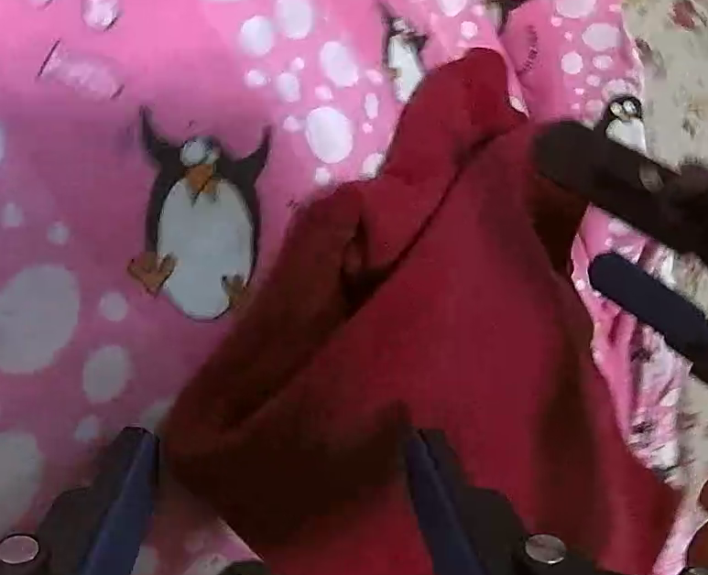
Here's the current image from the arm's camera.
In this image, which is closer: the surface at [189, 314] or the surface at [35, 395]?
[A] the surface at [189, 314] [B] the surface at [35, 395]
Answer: B
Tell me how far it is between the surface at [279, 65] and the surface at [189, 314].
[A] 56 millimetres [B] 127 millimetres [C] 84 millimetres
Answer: C
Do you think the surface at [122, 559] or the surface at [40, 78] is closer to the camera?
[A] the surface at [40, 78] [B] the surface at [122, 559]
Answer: B
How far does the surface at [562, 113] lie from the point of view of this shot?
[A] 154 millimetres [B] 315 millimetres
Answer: B
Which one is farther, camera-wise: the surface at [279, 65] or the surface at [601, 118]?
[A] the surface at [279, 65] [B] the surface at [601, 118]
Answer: B
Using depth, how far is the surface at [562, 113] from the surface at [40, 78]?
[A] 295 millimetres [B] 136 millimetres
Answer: A
